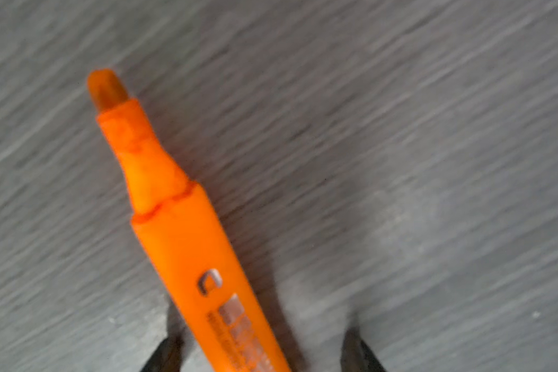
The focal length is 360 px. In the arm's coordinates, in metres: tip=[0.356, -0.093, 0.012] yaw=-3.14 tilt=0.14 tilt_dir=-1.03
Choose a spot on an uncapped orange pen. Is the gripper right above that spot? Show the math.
Uncapped orange pen: at (197, 260)
Where the gripper would land: (261, 355)
Gap right in the picture: about -0.012 m
Gap up in the picture: about 0.037 m
Picture right, in the arm's axes = (cos(yaw), sin(yaw)) = (cos(-3.14), sin(-3.14)) = (-1.000, -0.002)
Picture up, in the arm's axes = (-sin(yaw), cos(yaw)) = (0.002, -1.000)
Move = gap right * picture right + gap up * picture up = -0.012 * (-1.000, -0.002) + 0.037 * (0.002, -1.000) = (0.012, -0.037) m
Target = tip + move = (0.356, -0.093) + (0.012, -0.037) = (0.368, -0.130) m
Distance to move = sqrt(0.012^2 + (-0.037)^2) = 0.039 m
Lined up (within 0.02 m)? 0.039 >= 0.02, so no
